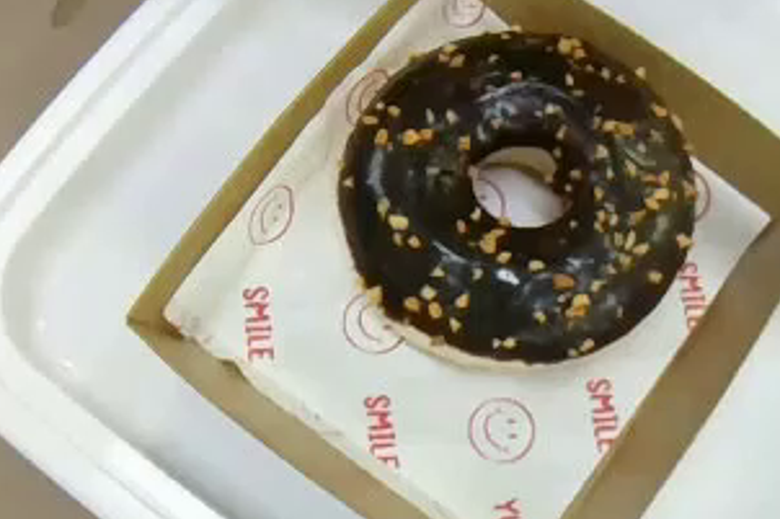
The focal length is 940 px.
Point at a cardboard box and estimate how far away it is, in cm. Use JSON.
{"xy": [737, 145], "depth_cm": 25.3}
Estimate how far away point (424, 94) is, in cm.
23.2
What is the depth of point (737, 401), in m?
0.264
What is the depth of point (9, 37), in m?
0.256
